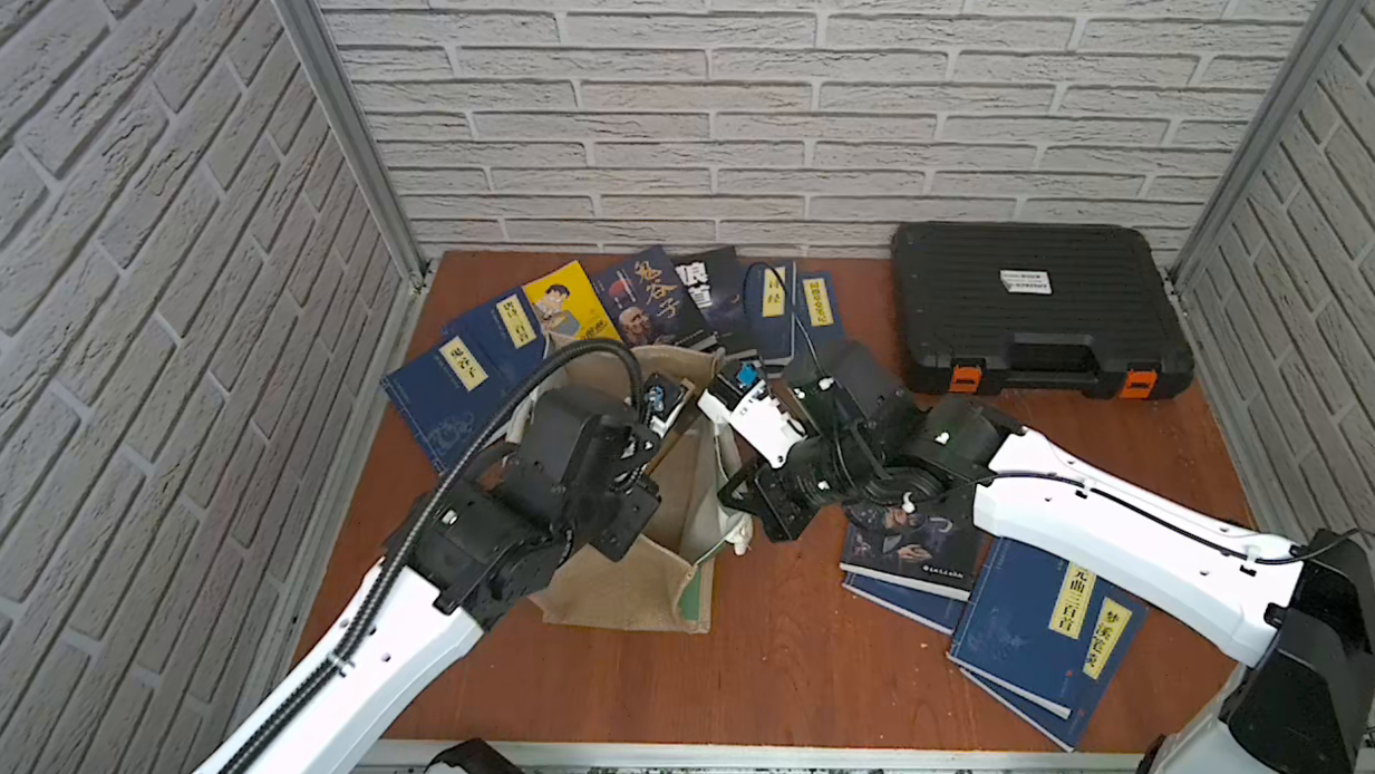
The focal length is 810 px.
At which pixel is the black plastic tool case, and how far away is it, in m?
(1018, 306), 1.101 m
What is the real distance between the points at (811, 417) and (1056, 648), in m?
0.449
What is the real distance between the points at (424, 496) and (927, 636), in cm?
59.0
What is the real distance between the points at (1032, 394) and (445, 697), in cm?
79.8
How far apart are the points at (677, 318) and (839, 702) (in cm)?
53.6
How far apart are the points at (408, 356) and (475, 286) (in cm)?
15.2
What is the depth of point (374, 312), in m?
1.161
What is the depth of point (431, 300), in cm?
120.2
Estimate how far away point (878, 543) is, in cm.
92.8
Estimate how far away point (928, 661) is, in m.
0.870
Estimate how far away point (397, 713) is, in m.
0.460
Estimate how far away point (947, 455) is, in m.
0.544
